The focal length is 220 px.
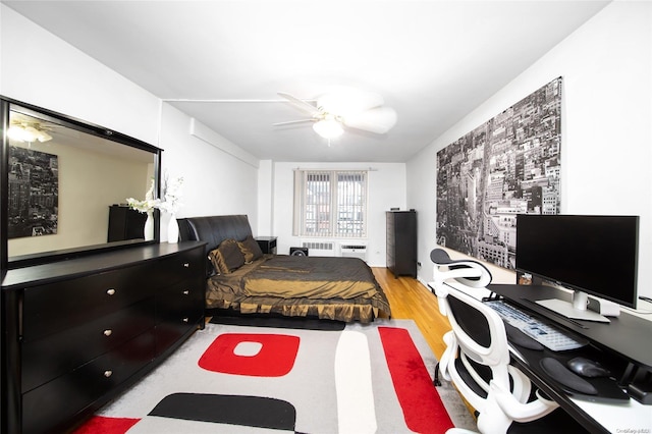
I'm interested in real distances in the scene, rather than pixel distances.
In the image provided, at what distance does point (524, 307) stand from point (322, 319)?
1881 mm

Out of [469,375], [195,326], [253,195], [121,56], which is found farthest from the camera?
[253,195]

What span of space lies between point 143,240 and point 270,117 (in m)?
1.97

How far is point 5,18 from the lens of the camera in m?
1.35

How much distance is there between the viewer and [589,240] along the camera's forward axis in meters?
1.09

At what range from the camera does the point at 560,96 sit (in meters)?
1.56

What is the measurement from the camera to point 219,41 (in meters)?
1.58

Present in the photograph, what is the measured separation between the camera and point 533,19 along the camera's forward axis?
138 cm

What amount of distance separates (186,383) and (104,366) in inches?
21.8

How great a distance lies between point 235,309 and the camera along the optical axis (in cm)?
260

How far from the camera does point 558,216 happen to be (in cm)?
123

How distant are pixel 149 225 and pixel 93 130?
3.02 ft

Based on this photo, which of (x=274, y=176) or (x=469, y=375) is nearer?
(x=469, y=375)

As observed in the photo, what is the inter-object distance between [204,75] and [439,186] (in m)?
3.32

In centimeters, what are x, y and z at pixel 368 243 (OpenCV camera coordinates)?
(101, 65, 536)

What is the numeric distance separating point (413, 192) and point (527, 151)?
300 centimetres

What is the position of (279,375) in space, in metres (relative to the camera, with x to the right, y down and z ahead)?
(-0.37, 1.27, 1.79)

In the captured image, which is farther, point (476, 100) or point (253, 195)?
point (253, 195)

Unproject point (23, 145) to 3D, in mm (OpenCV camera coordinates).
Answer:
(-1847, -439, 1367)

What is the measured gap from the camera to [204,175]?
3.25 meters

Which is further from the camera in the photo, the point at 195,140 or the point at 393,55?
the point at 195,140

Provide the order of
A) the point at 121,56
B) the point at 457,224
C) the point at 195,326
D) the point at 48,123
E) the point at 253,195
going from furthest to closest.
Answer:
1. the point at 253,195
2. the point at 457,224
3. the point at 195,326
4. the point at 121,56
5. the point at 48,123

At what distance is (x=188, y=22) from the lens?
1433mm
